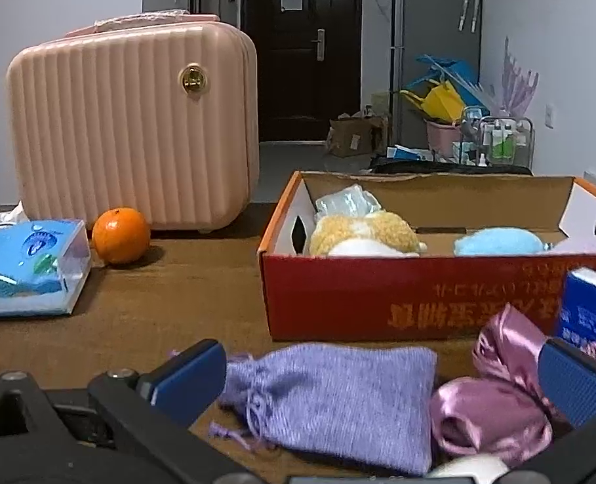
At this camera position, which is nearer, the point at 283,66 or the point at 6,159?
the point at 6,159

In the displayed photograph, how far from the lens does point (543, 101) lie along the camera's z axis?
1792 millimetres

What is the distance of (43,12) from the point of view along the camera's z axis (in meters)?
2.481

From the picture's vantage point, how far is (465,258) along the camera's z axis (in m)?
0.315

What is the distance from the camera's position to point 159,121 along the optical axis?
0.507m

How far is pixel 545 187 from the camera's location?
511 millimetres

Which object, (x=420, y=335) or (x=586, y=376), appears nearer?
(x=586, y=376)

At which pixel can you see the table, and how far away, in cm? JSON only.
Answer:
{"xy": [176, 303], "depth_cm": 42.1}

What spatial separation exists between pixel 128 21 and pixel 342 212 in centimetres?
36.6

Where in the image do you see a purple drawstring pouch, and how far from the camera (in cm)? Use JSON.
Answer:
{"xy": [336, 401], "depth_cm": 24.4}

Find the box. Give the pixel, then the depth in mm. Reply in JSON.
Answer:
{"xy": [465, 303], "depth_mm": 329}

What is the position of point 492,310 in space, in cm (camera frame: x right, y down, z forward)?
(13.8, 5.0, 33.0)

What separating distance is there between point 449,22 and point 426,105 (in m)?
0.641

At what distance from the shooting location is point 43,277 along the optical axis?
0.380 m

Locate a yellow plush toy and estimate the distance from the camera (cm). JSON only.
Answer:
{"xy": [362, 234], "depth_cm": 40.5}

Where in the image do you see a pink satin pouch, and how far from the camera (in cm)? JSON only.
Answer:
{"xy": [495, 398], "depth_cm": 21.8}

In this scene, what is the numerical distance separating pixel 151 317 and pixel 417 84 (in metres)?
2.636

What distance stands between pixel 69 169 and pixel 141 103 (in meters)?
0.124

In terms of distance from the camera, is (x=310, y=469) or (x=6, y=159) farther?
(x=6, y=159)

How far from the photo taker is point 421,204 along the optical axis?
0.537 m

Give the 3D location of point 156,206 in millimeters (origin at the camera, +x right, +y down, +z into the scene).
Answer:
(-163, -38, 544)

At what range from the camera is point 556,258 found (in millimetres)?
307
